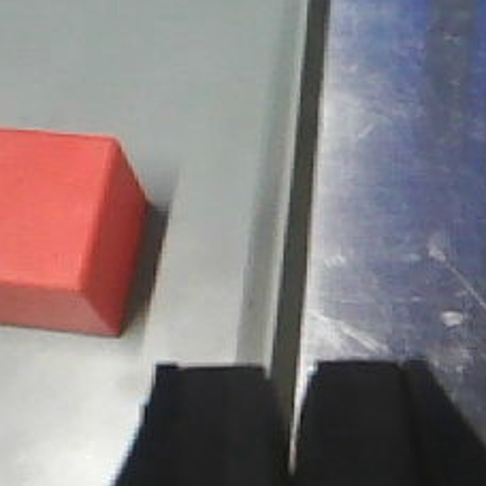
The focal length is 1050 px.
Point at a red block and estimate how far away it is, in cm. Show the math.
Position in the image: (37, 229)
Edge pixels: (24, 324), (45, 133)
Size in pixels = sqrt((45 - 24)^2 + (324 - 133)^2) = 192 px
Real size: about 4.4 cm
Depth = focal length * real size / size in pixels = 1050 * 4.4 / 192 = 24.1 cm
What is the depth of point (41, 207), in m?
0.224
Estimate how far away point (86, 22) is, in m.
0.288
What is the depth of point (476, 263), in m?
0.250
